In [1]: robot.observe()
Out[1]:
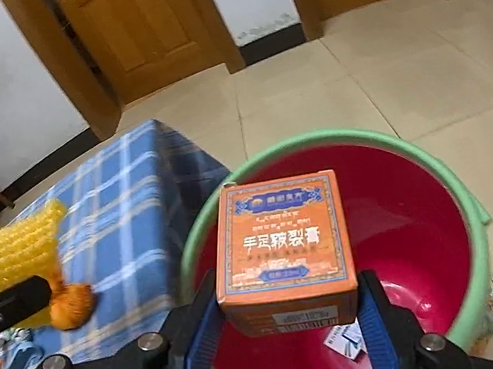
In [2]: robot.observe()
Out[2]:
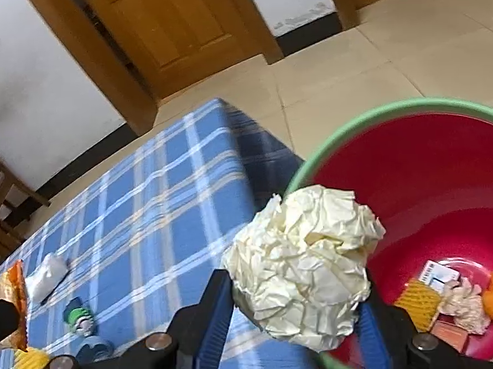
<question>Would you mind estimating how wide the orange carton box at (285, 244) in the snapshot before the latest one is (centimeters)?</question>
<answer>4.4 cm.</answer>
